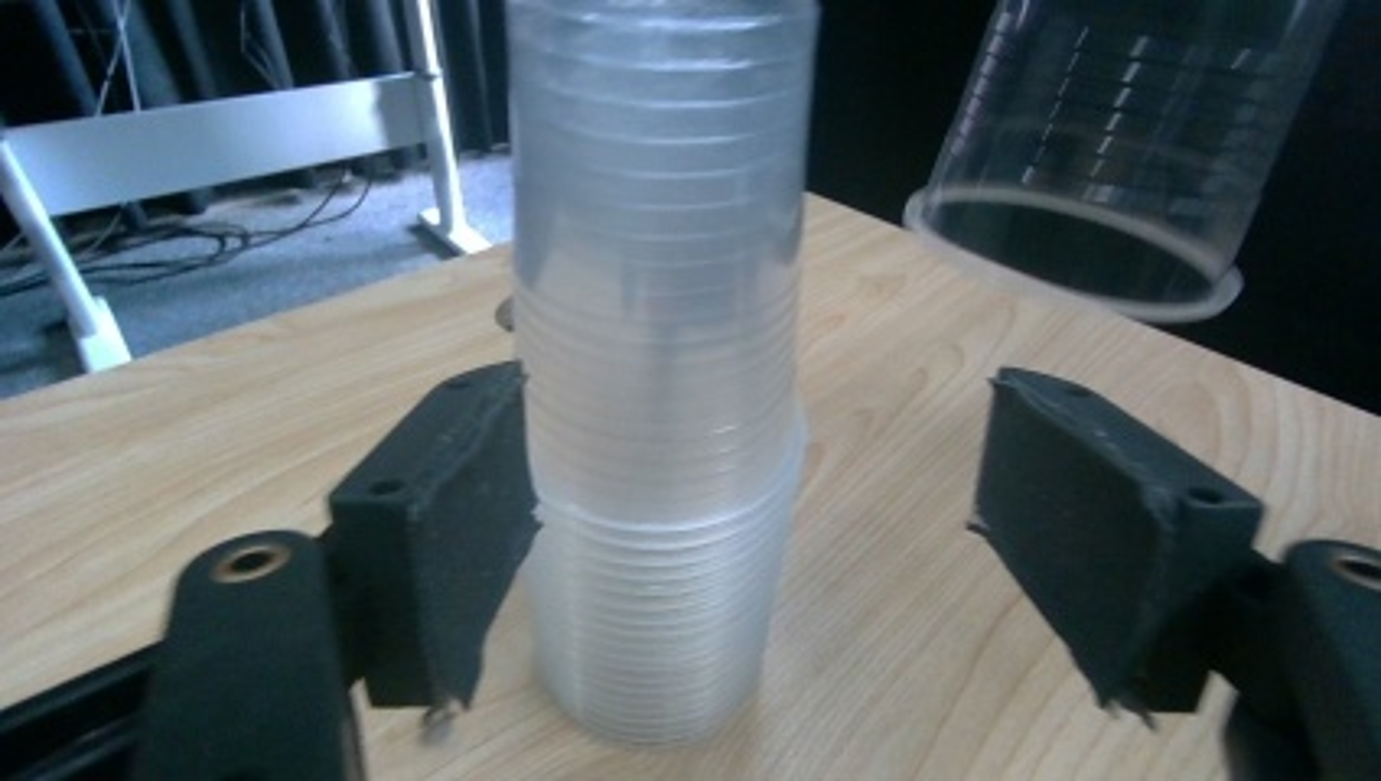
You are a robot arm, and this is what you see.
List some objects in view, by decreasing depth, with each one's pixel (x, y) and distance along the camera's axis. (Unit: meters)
- black cable: [232, 242]; 1.686 m
- white metal frame: [56, 167]; 1.196 m
- stacked clear plastic cups: [659, 144]; 0.110 m

